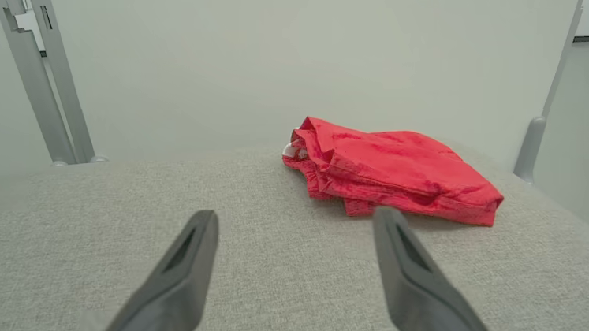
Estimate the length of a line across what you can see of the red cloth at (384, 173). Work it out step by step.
Real span ≈ 19.3 cm
Endpoints: (283, 159), (496, 190)
Span in the image = √((496 - 283)² + (190 - 159)²) = 215 px
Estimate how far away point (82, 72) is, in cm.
65.2
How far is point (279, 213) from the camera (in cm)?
32.5
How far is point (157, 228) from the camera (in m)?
0.307
